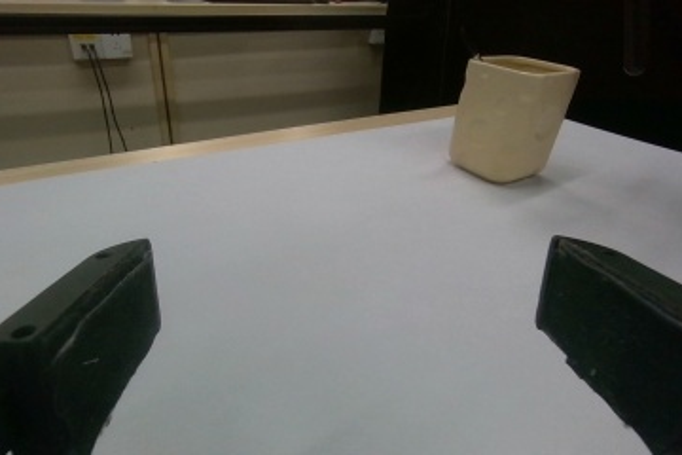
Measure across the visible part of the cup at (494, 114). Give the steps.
Real span ~ 9.4 cm
Edge pixels: (459, 106), (557, 130)
Apparent span = sqrt((557 - 459)**2 + (130 - 106)**2) = 101 px
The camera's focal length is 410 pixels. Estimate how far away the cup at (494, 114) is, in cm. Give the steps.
Distance from the camera = focal length * real span / apparent span = 410 * 9.4 / 101 = 38.2 cm
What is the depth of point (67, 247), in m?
0.289
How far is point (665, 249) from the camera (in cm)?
32.3
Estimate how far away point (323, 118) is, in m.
1.811
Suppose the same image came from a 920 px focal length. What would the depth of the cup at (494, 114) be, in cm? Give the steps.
Distance from the camera = focal length * real span / apparent span = 920 * 9.4 / 101 = 85.6 cm
